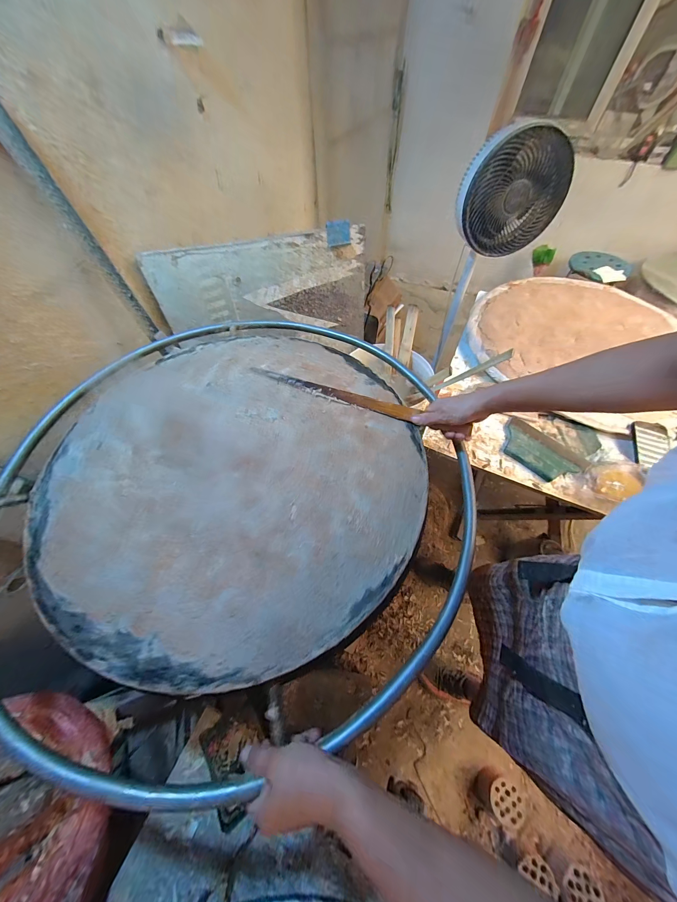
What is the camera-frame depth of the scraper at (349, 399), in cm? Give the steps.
Edge pixels: (254, 370), (422, 413)
True size across the view ≈ 34.5 cm
Apparent size = √((422 − 254)² + (413 − 370)²) = 173 px
Focal length ≈ 290 px
Depth = focal length × true size ÷ apparent size = 290 × 34.5 ÷ 173 = 57.8 cm
